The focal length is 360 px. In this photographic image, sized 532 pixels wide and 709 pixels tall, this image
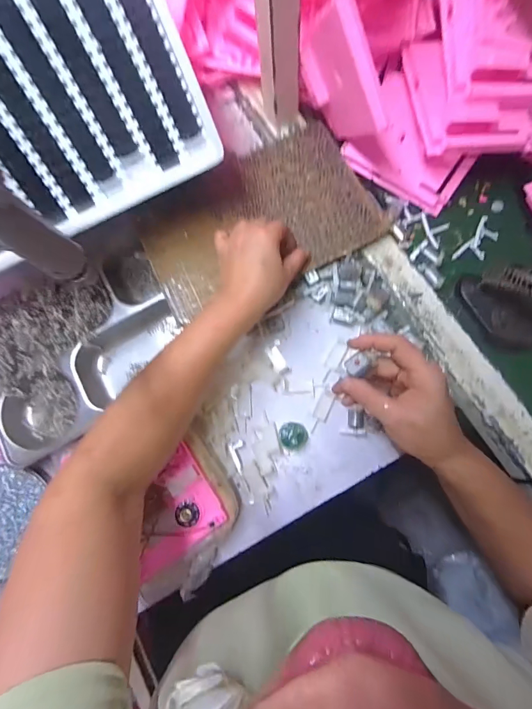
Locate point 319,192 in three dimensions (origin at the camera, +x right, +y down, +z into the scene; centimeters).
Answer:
(7.0, -21.1, 47.5)

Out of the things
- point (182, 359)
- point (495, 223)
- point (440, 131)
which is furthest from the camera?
point (495, 223)

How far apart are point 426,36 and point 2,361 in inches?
25.63

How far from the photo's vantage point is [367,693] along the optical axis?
0.07m

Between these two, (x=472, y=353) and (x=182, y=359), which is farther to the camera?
(x=472, y=353)

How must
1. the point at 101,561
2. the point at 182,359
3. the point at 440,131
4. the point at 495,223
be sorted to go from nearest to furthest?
the point at 101,561 < the point at 182,359 < the point at 440,131 < the point at 495,223

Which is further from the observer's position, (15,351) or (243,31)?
(243,31)

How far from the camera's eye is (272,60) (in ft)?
1.38

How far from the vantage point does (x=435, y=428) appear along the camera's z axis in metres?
0.32

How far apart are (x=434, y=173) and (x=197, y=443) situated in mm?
449

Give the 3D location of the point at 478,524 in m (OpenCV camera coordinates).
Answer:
(0.206, 0.164, 0.353)

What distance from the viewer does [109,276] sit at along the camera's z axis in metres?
0.49

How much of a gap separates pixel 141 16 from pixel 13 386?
16.32 inches

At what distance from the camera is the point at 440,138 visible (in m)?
0.41

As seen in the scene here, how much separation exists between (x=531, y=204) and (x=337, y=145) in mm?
255

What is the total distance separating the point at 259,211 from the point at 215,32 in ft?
0.91

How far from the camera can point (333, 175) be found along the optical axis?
0.48m

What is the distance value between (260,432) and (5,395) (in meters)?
0.32

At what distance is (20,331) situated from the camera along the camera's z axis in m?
0.43

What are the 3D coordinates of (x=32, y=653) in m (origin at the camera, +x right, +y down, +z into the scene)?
(-0.136, 0.175, 0.212)

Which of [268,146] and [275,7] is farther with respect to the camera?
[268,146]

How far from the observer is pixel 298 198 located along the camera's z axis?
0.48m

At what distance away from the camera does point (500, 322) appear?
44.5cm
